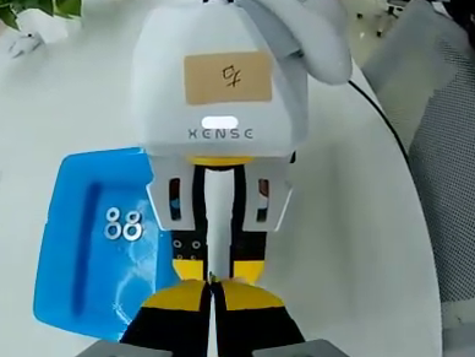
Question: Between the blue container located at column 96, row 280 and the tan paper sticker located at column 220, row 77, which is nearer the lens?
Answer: The tan paper sticker

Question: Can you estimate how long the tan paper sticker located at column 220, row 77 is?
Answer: 1.0 inches

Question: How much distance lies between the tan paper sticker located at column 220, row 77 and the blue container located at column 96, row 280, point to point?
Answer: 9.1 inches

